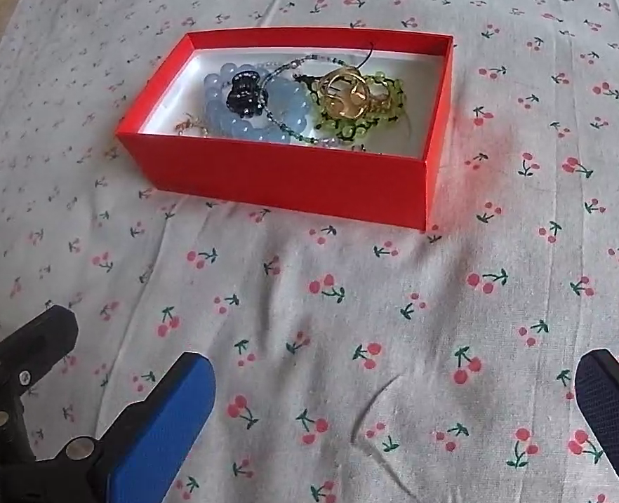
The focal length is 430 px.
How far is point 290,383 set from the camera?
0.20m

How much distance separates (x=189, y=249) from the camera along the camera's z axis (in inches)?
9.71

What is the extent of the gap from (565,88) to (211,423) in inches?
11.33

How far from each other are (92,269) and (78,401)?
0.09m

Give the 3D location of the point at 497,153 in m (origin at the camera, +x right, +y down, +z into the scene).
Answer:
(0.105, -0.056, 0.223)

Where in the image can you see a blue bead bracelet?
(227, 117)

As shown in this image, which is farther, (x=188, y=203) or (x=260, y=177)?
(x=188, y=203)

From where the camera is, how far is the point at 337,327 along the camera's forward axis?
205 millimetres

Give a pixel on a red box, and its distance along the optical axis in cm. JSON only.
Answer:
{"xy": [283, 177], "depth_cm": 21.4}

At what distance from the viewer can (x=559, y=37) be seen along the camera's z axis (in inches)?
9.50

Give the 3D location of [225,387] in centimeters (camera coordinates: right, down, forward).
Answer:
(-4.3, 6.6, 20.3)

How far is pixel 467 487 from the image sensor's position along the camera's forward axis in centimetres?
14.9

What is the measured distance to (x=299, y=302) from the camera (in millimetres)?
216

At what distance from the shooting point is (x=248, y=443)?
0.19m

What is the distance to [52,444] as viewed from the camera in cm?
20.8

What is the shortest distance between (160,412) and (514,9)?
34.3cm

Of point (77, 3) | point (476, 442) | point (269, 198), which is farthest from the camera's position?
point (77, 3)

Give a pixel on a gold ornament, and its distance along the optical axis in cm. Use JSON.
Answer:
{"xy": [344, 92], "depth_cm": 21.8}

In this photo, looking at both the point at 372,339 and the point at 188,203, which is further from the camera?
the point at 188,203
